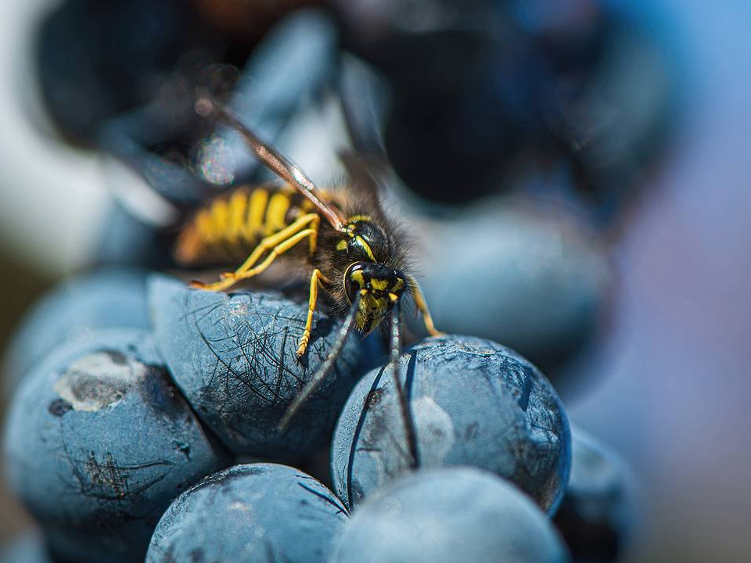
[request] Determine whether the insect on grape @ <314, 245> is located at a distance greater than 0.11 metres from the camera.
[reply] Nope.
[request] Could you work out the distance between the insect on grape @ <314, 245> and the blue grape @ <455, 422>? Report lengths in metres.
[reply] 0.016 metres.
[request] If I'm looking through this camera, how far away is the blue grape @ <455, 422>? Report lengths in metres.
[reply] 0.039 metres.
[request] Is pixel <256, 421> at a shallower depth than pixel <612, 77>?
[reply] Yep.
[request] distance pixel <443, 30> and pixel <479, 144>
Report lengths in metres.
[reply] 0.011 metres.
[request] Could you estimate how far pixel <479, 144> is from the camera? Report lengths in metres.
[reply] 0.071 metres.
[request] depth from camera for pixel <443, 30>
Report lengths in metres.
[reply] 0.065 metres.
[request] What's the 3D distance pixel <612, 77> to pixel <256, 421>? Report lengths in metres.
[reply] 0.051 metres.
